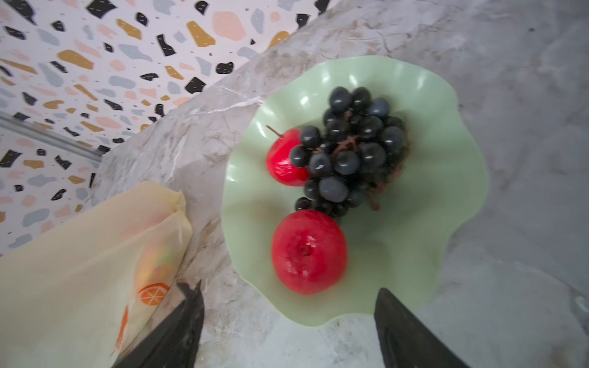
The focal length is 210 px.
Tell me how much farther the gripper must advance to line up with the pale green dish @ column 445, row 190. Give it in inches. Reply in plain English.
In the gripper's forward direction, the gap from the tips to the pale green dish @ column 445, row 190 measures 3 inches.
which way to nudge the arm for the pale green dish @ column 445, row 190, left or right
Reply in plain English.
Relative to the gripper, the pale green dish @ column 445, row 190 is on the right.
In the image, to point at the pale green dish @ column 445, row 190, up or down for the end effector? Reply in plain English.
Going by the hand-eye camera, the hand must shift toward the pale green dish @ column 445, row 190 up.
